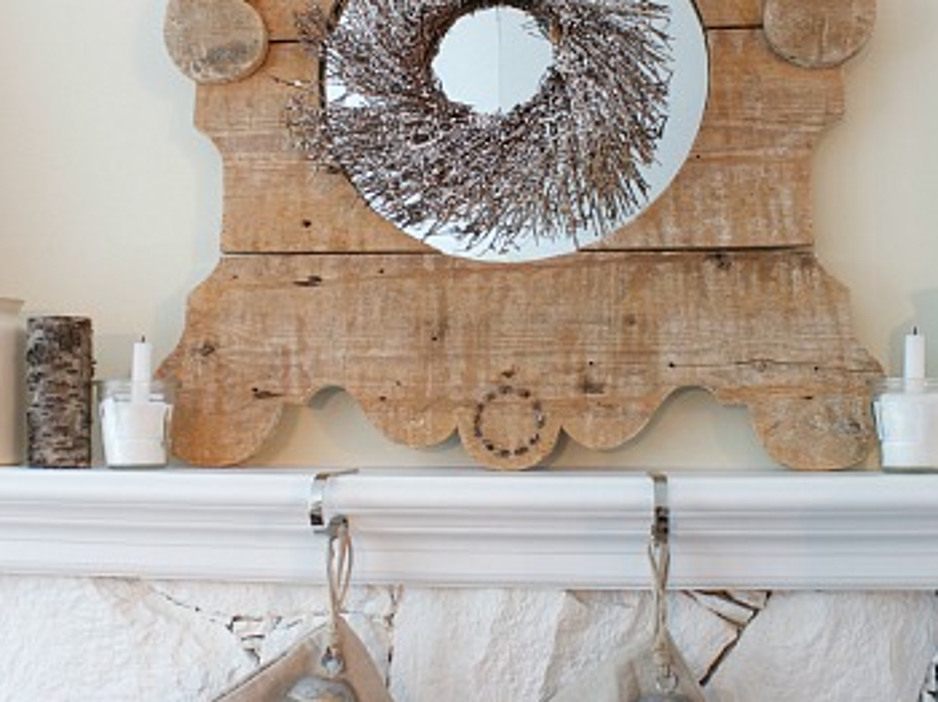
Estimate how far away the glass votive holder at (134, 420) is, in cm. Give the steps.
Edges: (128, 380), (128, 468)
Actual size: about 8.1 cm
Apparent size = 468 - 380 = 88 px
Focal length: about 1230 px
Depth = focal length * actual size / apparent size = 1230 * 8.1 / 88 = 113.2 cm
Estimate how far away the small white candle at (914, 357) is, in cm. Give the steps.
Edges: (914, 327), (914, 388)
Actual size: about 5.3 cm
Apparent size = 388 - 327 = 61 px
Depth = focal length * actual size / apparent size = 1230 * 5.3 / 61 = 106.9 cm
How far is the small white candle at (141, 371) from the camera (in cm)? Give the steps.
Edges: (141, 339), (140, 404)
Actual size: about 6.0 cm
Apparent size = sqrt((141 - 140)^2 + (404 - 339)^2) = 65 px
Depth = focal length * actual size / apparent size = 1230 * 6.0 / 65 = 113.5 cm
